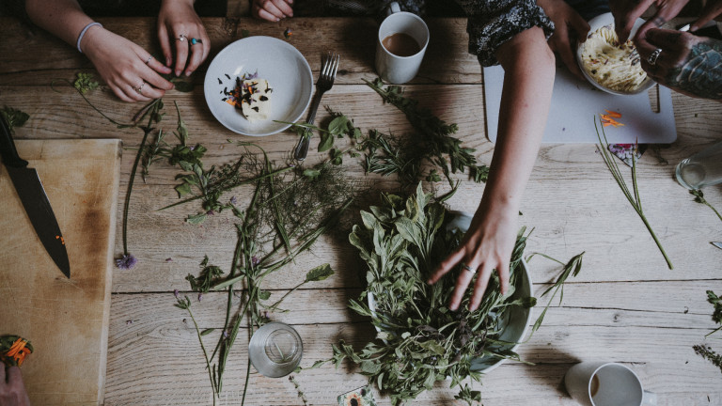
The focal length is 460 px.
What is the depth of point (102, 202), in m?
0.725
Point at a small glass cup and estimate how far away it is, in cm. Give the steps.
Pixel: (275, 350)
Edges: (261, 373), (289, 325)
Size in the image = √((289 − 261)² + (373 − 325)²) = 56 px
Physical size ≈ 8.5 cm
Distance from the camera = focal length × physical size / size in the image = 460 × 8.5 / 56 = 69.8 cm
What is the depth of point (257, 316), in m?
0.710
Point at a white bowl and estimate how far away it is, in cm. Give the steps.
Pixel: (511, 319)
Edges: (449, 211), (515, 351)
Size in the image = √((515 − 449)² + (351 − 211)²) = 155 px
Physical size ≈ 22.4 cm
Distance from the camera = focal length × physical size / size in the image = 460 × 22.4 / 155 = 66.5 cm
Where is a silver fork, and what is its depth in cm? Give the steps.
Pixel: (320, 91)
Edges: (297, 160), (334, 54)
Size in the image = √((334 − 297)² + (160 − 54)²) = 112 px
Physical size ≈ 18.9 cm
Distance from the camera = focal length × physical size / size in the image = 460 × 18.9 / 112 = 77.6 cm
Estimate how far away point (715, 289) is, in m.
0.758
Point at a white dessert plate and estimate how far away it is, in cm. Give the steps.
Pixel: (267, 68)
Edges: (204, 86), (312, 80)
Size in the image = √((312 − 204)² + (86 − 80)²) = 108 px
Physical size ≈ 18.1 cm
Distance from the camera = focal length × physical size / size in the image = 460 × 18.1 / 108 = 77.1 cm
